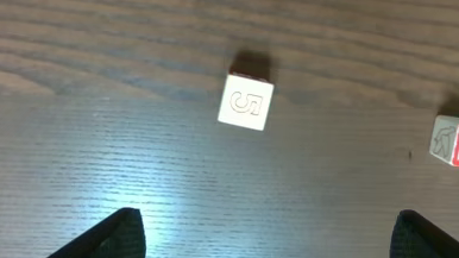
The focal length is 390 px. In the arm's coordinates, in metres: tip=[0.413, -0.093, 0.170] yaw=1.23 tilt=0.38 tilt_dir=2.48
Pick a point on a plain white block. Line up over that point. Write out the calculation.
Plain white block: at (246, 96)
Where the gripper would land: (234, 123)
Offset right in the picture: about 0.008 m
Offset up in the picture: about 0.017 m
Picture right, in the arm's axes = (cos(yaw), sin(yaw)) = (cos(1.23), sin(1.23)) = (0.334, 0.942)
Picture up, in the arm's axes = (-sin(yaw), cos(yaw)) = (-0.942, 0.334)
Move = offset right * picture right + offset up * picture up = 0.008 * (0.334, 0.942) + 0.017 * (-0.942, 0.334) = (-0.013, 0.013) m
Goal = tip + move = (0.413, -0.093) + (-0.013, 0.013) = (0.400, -0.080) m
Length of the move = sqrt((-0.013)^2 + 0.013^2) = 0.018 m
Lined up before moving (within 0.02 m)? 0.018 < 0.02, so yes
